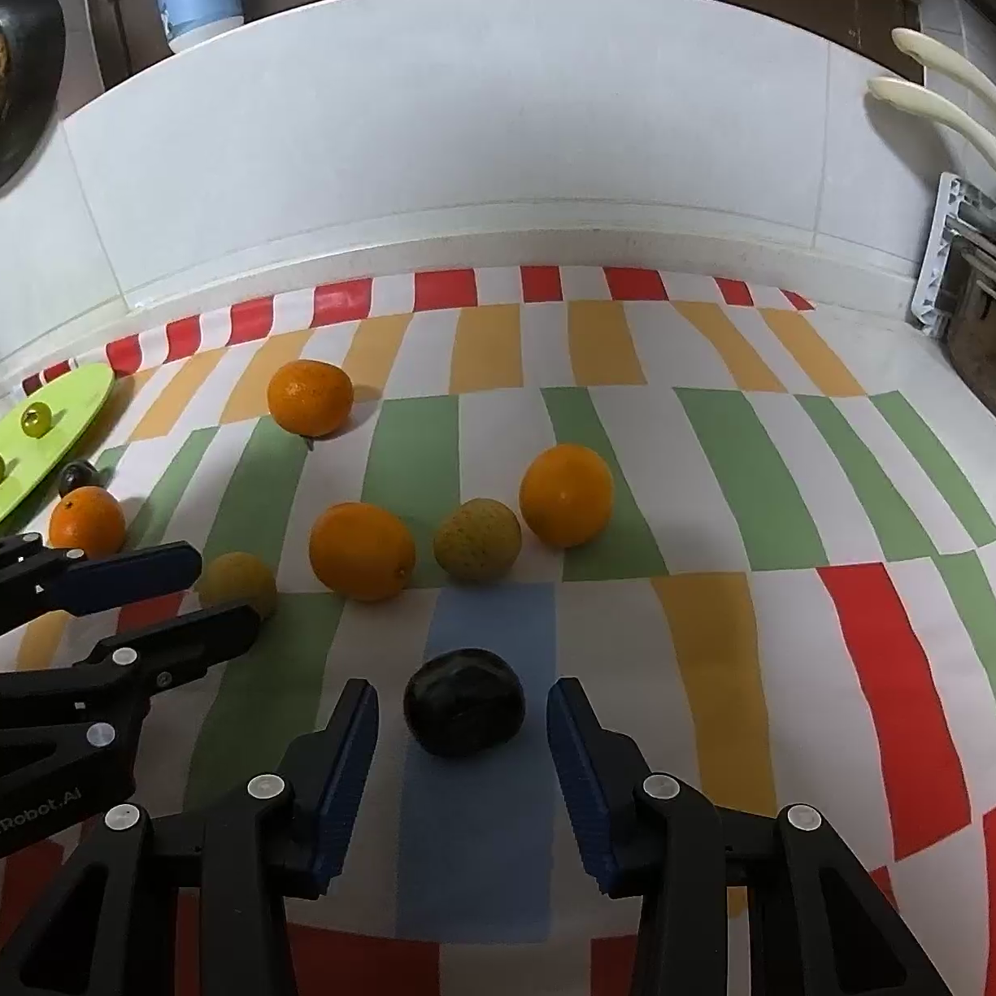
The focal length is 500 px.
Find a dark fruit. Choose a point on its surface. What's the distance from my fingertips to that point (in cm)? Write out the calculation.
Where the fingertips would meet: pixel (466, 695), depth: about 12.9 cm
Dark fruit: pixel (465, 703), depth: about 11.9 cm
Forward = object depth - fingertip depth = 11.9 - 12.9 = -1.0 cm
Right of the fingertips: about 0.0 cm
Down from the fingertips: about -0.1 cm
Total distance = sqrt(forward^2 + right^2 + down^2) = sqrt((-1.0)^2 + 0.0^2 + (-0.1)^2) = 1.0 cm
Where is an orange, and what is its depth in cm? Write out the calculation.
Pixel: (362, 550)
Opposite edges: (309, 534), (413, 569)
Span in pixels = sqrt((413 - 309)^2 + (569 - 534)^2) = 110 px
Physical span: about 3.6 cm
Depth = focal length * physical span / span in pixels = 500 * 3.6 / 110 = 16.4 cm
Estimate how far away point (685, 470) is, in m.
0.192
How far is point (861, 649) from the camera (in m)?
0.131
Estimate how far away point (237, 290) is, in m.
0.321
